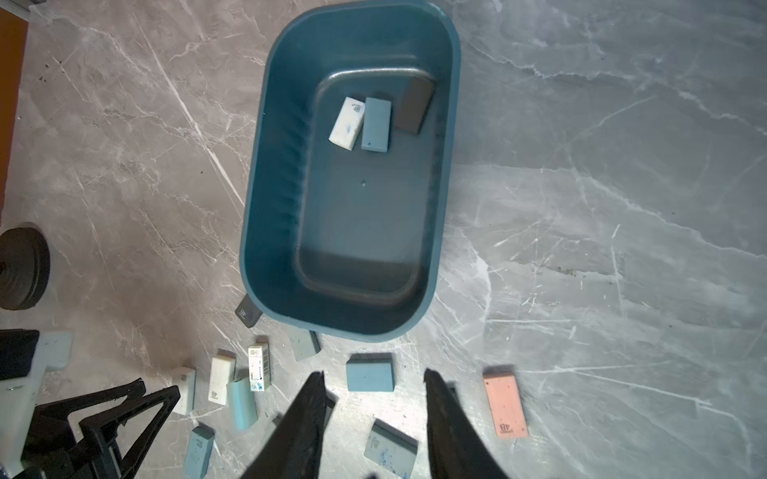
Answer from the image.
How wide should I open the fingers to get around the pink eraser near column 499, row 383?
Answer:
About 2.4 cm, judging by the image.
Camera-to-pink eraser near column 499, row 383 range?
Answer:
I'd estimate 22.3 cm.
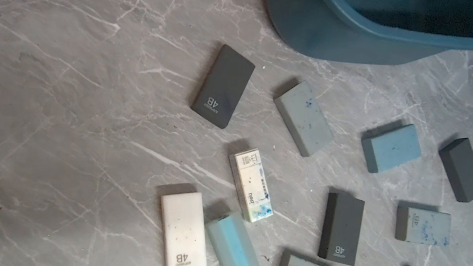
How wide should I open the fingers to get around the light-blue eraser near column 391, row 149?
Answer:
About 2.5 cm, judging by the image.
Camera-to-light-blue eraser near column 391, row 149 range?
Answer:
I'd estimate 23.6 cm.
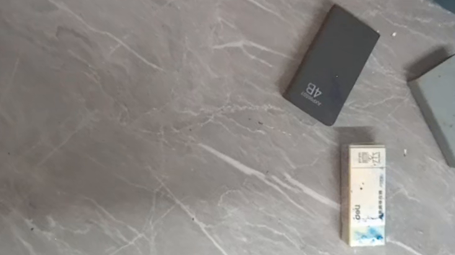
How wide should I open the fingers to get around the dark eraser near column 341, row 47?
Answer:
About 2.4 cm, judging by the image.
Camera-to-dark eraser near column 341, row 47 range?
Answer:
I'd estimate 18.4 cm.
